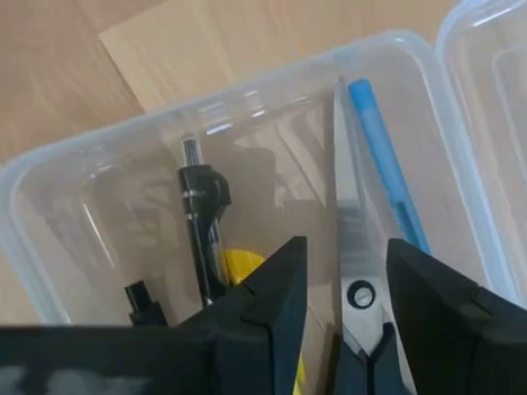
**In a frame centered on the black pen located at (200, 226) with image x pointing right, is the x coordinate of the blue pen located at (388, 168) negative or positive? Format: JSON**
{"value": "positive"}

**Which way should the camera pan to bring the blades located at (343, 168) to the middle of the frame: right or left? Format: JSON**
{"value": "right"}

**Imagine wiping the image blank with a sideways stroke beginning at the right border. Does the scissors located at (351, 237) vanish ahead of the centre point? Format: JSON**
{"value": "yes"}

